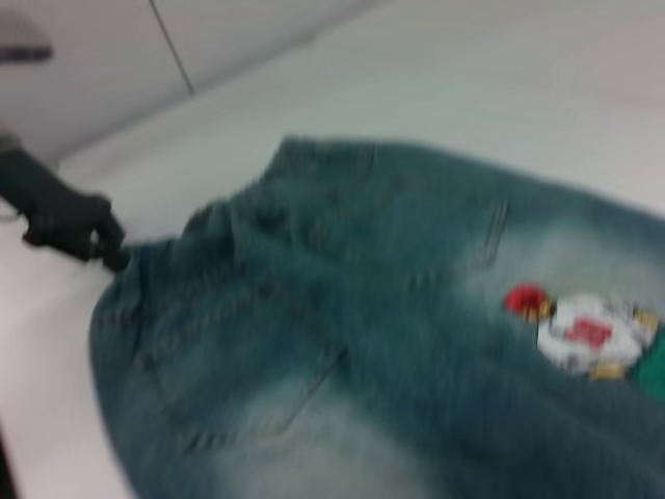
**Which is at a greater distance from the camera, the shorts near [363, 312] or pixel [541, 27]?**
Pixel [541, 27]

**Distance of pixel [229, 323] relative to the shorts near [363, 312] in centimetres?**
10 cm

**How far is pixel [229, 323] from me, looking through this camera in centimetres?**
45 cm

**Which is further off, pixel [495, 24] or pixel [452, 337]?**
Pixel [495, 24]

